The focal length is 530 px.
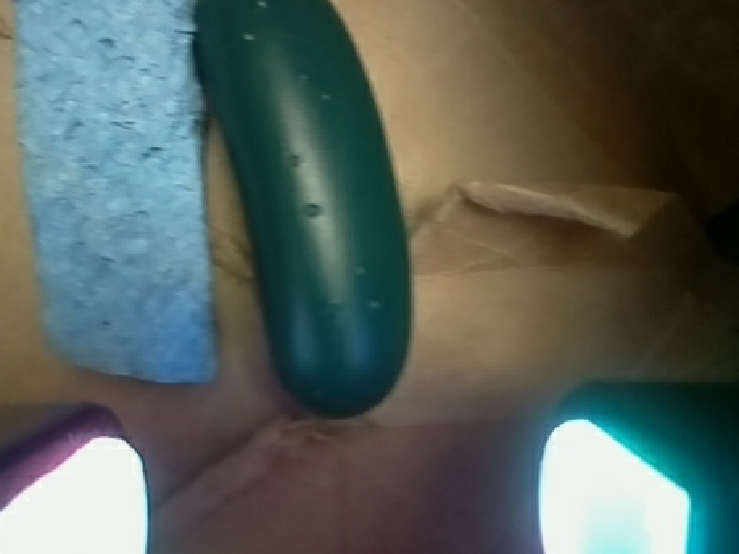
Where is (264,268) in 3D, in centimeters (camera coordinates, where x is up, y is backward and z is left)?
(0.2, -10.1, 2.0)

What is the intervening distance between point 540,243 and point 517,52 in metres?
0.047

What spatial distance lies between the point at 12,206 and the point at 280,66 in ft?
0.207

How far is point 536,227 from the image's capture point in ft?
0.427

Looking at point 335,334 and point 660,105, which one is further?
point 660,105

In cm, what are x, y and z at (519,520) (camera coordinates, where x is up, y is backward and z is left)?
(-6.0, -13.4, -3.7)

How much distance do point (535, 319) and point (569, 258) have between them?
1.7 centimetres

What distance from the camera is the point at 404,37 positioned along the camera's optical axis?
0.401 ft

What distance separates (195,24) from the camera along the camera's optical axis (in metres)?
0.102

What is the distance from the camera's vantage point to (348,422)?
0.121 meters

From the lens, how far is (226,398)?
11.5 centimetres

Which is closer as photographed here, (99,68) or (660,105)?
(99,68)

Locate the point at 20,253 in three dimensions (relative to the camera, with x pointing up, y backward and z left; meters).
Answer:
(0.005, -0.102, 0.072)

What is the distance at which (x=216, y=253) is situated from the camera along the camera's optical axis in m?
0.113

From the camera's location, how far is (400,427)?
4.92 inches

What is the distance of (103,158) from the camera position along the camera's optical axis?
0.100m

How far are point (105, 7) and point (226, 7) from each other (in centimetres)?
2.7

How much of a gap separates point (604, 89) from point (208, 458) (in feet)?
0.430

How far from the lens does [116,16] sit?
99 millimetres
